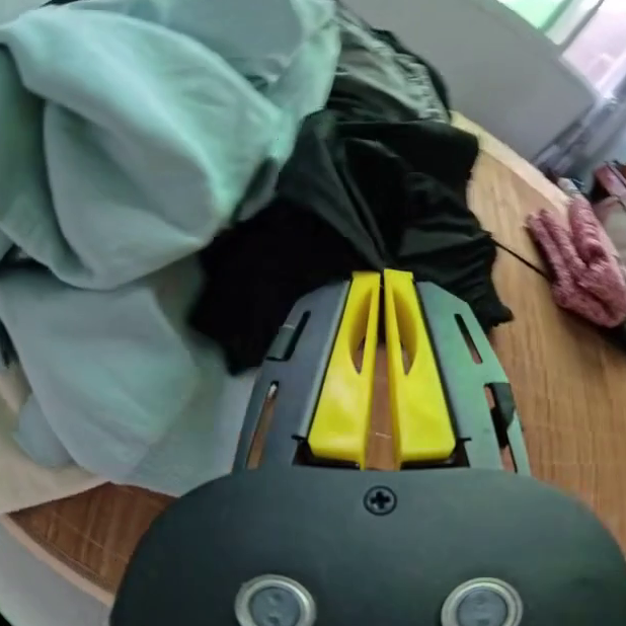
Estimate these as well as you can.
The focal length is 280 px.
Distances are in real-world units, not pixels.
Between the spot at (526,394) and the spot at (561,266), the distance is 383 millimetres.
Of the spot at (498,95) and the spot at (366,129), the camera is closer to the spot at (366,129).
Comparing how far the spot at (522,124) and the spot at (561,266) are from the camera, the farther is the spot at (522,124).
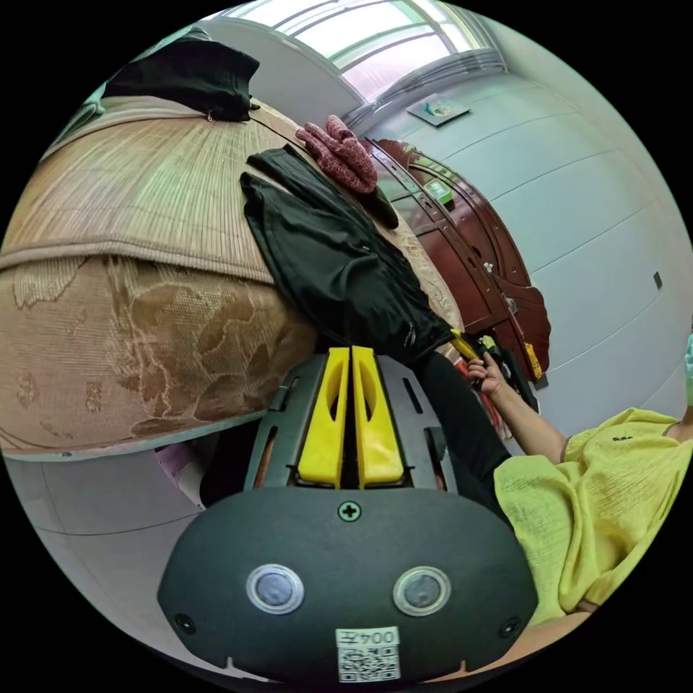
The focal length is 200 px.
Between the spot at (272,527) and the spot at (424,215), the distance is 1379 millimetres.
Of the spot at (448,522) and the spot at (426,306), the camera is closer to the spot at (448,522).
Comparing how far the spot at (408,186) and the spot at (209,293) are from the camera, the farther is the spot at (408,186).
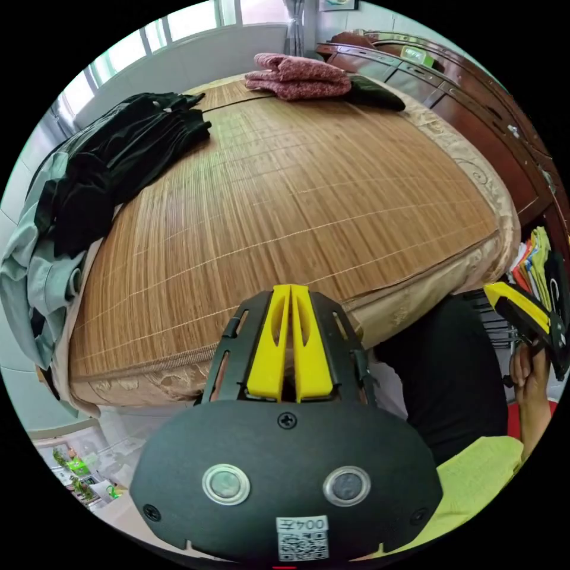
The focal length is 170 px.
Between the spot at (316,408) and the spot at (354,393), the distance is 20 millimetres.
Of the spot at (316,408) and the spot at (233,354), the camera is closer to the spot at (316,408).
